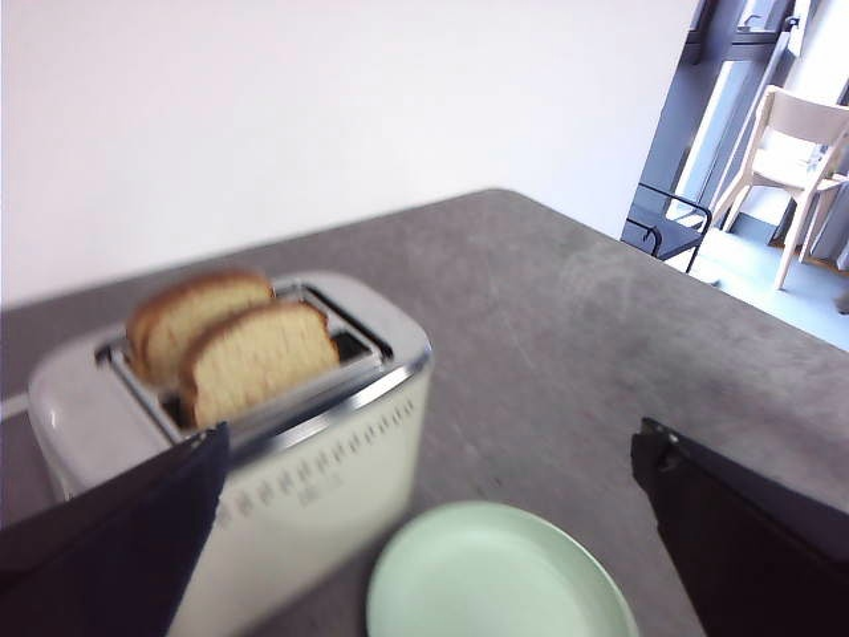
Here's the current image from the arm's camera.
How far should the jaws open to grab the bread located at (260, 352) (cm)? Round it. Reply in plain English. The breadth of the bread located at (260, 352) is about 6 cm.
